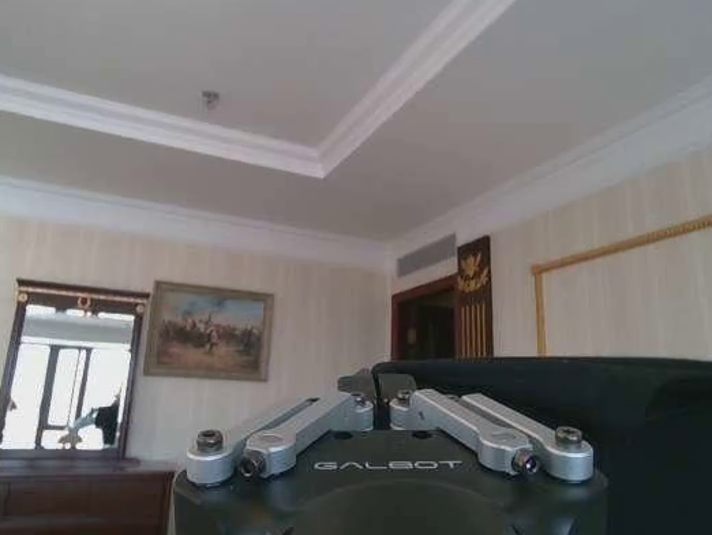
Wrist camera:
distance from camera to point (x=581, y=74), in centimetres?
204.2 centimetres
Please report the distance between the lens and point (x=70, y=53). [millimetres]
2171 millimetres
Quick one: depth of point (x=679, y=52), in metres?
1.907 metres
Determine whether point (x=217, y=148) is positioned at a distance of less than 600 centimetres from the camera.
yes
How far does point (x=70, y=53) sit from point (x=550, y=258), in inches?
94.1 inches
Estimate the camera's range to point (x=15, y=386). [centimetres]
295.5 centimetres
